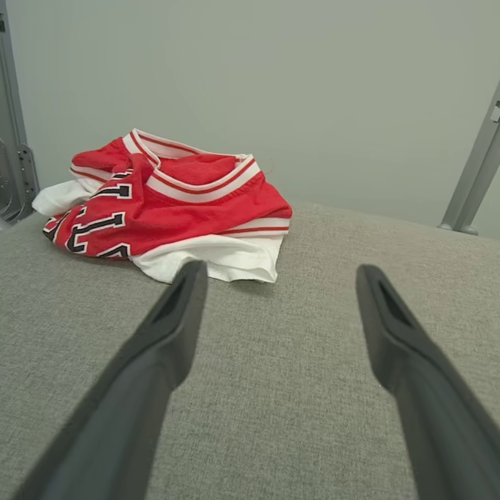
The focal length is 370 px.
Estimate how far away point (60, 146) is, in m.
0.75
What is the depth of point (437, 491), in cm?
6.2
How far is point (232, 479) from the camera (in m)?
0.18
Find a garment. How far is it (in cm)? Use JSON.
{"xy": [166, 203], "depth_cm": 31.3}
